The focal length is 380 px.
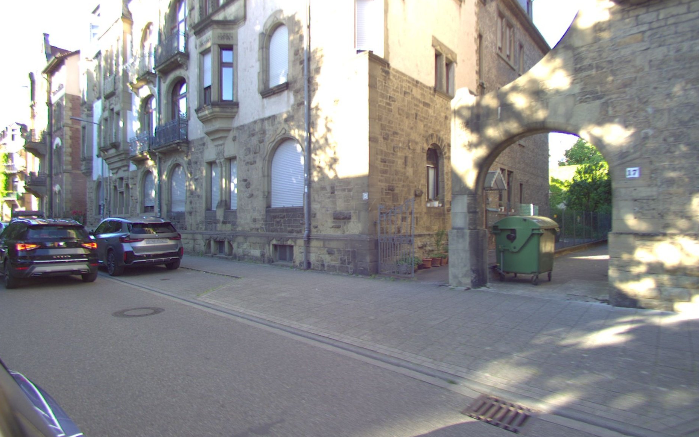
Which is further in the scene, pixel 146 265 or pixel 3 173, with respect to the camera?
pixel 3 173

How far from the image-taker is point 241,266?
11945 mm

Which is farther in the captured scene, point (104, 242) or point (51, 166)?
point (51, 166)

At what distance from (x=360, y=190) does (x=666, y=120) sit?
5.94 meters

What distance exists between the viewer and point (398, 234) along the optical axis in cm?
1042

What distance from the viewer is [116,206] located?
2203 centimetres

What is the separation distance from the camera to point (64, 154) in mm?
29114

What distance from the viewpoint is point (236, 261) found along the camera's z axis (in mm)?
12984

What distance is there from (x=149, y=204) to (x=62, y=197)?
1623 centimetres

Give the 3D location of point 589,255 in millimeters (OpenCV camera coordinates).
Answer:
(9371, 1385, 14902)

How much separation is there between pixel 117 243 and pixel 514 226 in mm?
9980

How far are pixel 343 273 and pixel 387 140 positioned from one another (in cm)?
362

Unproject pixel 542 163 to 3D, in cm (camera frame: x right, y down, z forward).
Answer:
(1205, -336, 2370)

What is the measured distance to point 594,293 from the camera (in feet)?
23.3

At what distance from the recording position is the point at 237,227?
519 inches

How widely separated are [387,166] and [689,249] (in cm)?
622

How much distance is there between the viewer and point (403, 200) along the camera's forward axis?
34.8ft

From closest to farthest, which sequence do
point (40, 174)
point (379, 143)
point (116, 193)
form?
point (379, 143) → point (116, 193) → point (40, 174)

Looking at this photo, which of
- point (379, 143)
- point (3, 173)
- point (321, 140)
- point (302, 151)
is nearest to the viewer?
point (379, 143)

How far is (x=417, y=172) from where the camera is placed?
11.1m

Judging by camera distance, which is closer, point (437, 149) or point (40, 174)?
point (437, 149)

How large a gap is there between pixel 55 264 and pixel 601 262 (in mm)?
14734

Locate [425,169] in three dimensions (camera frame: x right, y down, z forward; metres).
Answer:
(2.34, -1.48, 11.58)
